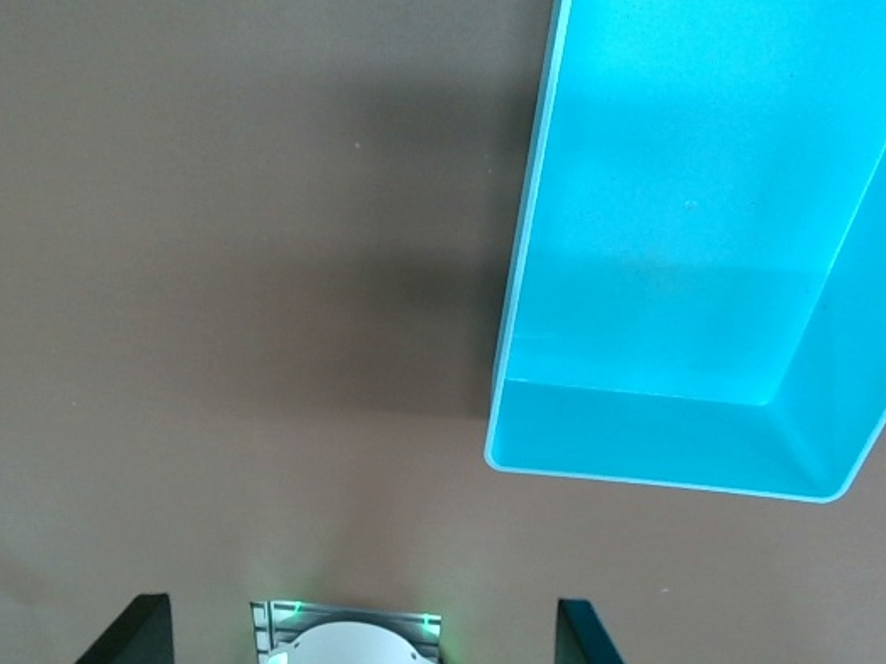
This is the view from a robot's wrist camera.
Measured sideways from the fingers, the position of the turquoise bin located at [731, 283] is 23.8 cm to the right.
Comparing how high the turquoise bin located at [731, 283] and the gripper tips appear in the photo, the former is higher.
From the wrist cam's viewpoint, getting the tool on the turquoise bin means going up.
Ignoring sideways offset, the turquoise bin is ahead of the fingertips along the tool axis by 30.6 cm.
